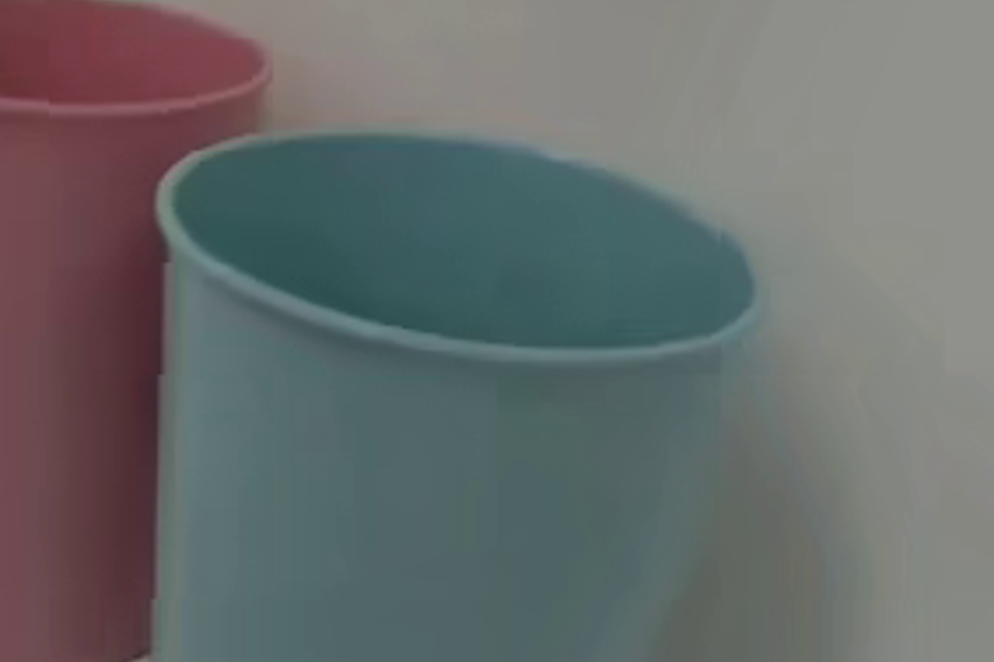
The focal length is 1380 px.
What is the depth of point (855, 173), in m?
0.42
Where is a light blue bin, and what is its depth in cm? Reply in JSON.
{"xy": [421, 621], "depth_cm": 33.8}
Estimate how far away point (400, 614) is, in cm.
33.7
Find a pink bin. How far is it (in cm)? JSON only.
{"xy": [5, 338], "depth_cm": 44.7}
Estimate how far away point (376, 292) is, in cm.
45.2
